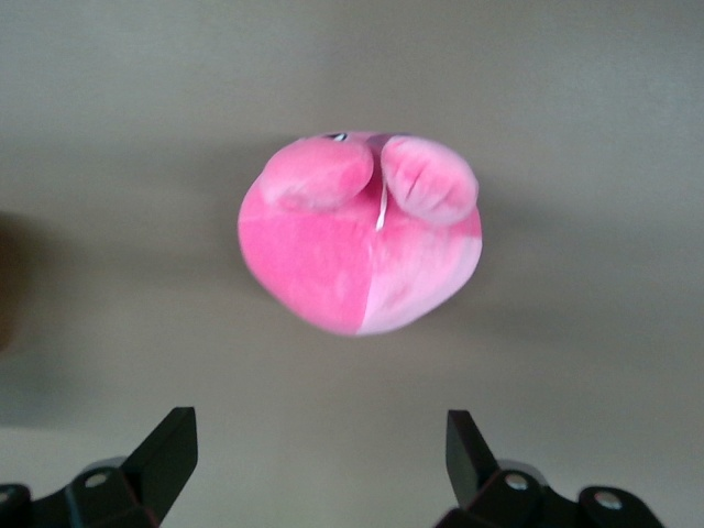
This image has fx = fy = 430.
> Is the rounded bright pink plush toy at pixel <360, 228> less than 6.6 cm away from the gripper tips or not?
no
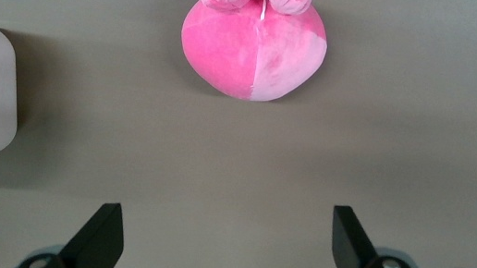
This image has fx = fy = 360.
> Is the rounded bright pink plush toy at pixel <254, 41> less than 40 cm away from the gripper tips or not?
yes
